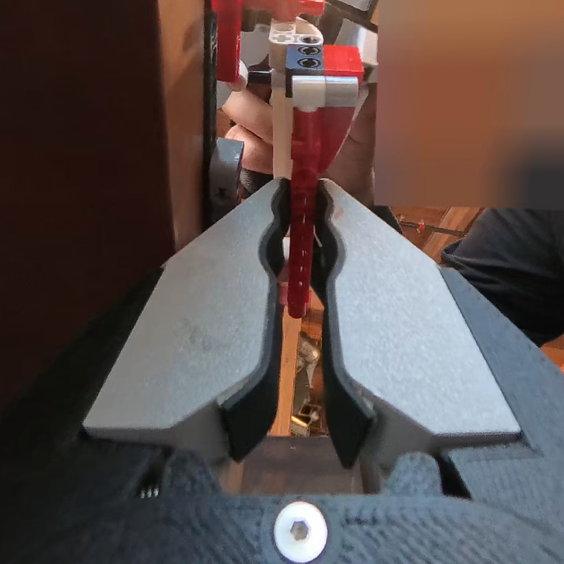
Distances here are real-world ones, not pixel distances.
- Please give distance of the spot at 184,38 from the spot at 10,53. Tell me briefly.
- Around 0.028 m.
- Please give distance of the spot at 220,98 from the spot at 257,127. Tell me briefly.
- Around 0.027 m.
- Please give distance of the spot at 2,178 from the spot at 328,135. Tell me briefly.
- Around 0.078 m.
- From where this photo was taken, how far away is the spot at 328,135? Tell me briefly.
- I'd estimate 0.119 m.
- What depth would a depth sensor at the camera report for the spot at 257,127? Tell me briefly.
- Looks like 0.223 m.
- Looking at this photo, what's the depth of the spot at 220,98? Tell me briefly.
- That's 0.204 m.
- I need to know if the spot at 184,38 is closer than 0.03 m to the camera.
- No
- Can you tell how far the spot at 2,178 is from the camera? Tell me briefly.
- Maybe 0.091 m.
